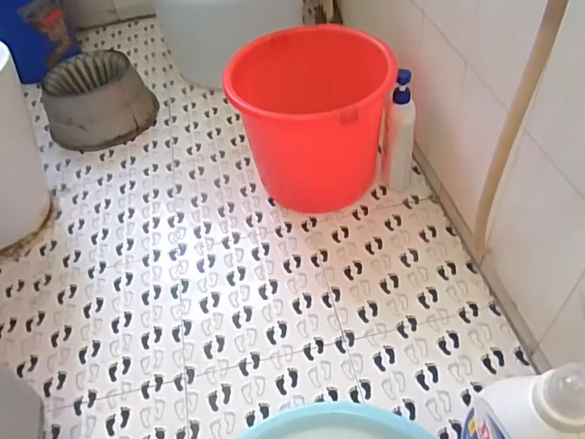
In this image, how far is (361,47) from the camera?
39.45 inches

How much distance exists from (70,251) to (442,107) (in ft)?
2.848

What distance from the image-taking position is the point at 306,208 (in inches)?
44.47

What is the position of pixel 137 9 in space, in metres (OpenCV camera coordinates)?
(-0.560, -0.757, 1.761)

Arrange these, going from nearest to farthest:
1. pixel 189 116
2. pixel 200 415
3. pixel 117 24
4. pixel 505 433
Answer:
pixel 505 433 < pixel 200 415 < pixel 189 116 < pixel 117 24

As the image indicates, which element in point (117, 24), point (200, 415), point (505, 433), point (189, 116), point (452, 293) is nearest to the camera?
point (505, 433)

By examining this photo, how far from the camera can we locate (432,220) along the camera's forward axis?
1.053 m

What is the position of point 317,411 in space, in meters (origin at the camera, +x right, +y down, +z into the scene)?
(0.030, 0.227, 0.579)

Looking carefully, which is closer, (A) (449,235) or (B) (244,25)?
(A) (449,235)

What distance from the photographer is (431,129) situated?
1055 mm

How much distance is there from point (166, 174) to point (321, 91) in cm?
44.3

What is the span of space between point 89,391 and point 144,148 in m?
0.659

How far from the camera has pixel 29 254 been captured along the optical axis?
1.120 m

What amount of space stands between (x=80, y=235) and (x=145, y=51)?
0.776 m

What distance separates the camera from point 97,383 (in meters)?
0.905

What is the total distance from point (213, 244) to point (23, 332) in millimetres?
419

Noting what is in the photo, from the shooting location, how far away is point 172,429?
2.734ft

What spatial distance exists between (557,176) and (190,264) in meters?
0.714

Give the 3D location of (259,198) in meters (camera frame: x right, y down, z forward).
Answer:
(-0.077, -0.048, 1.152)

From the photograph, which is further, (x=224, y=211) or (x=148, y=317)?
(x=224, y=211)

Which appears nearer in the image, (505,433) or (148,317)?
(505,433)

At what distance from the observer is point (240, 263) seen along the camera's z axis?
103.6 cm

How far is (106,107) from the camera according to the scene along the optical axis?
4.217 ft
